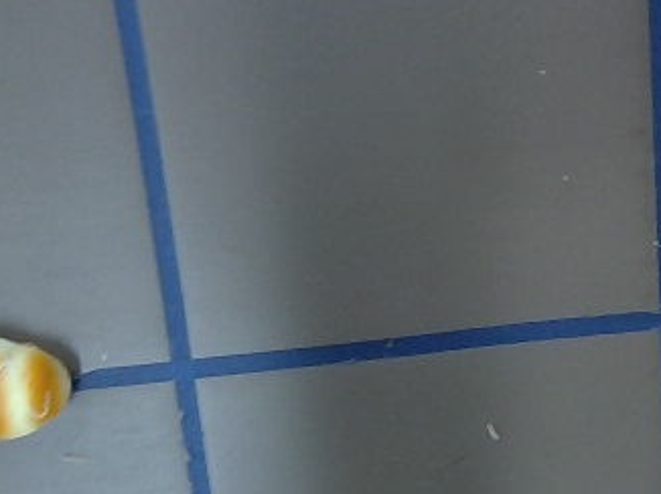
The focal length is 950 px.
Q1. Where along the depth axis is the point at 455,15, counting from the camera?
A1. Roughly 0.428 metres

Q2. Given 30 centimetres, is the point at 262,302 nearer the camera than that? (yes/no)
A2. No

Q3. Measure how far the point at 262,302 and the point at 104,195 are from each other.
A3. Roughly 0.085 metres

